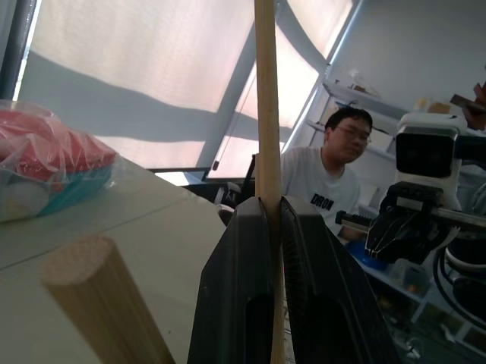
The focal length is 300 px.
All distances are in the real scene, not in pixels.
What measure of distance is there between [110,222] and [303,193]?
925 millimetres

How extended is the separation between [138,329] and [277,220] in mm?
49

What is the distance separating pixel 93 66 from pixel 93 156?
0.663 m

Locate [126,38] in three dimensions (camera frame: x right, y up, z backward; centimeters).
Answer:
(-39.5, 50.7, -101.9)

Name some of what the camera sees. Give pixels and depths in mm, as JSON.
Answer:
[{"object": "person", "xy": [330, 174], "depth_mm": 1260}]

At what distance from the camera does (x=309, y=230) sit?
73 millimetres

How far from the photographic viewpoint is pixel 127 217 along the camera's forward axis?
0.496 m

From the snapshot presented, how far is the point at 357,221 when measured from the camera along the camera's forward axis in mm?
262

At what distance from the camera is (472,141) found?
22.1 cm

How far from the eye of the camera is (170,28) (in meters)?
1.161

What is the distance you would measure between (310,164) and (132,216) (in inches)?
35.50

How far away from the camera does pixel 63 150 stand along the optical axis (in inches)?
15.29

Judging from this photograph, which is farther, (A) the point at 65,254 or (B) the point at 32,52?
(B) the point at 32,52

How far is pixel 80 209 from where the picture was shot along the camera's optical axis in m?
0.459

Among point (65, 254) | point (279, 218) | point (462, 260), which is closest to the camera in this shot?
point (65, 254)

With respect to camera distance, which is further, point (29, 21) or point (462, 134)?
point (29, 21)

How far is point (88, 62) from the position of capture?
950 millimetres

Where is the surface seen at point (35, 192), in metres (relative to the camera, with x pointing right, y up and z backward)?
(-0.250, -0.009, -0.361)
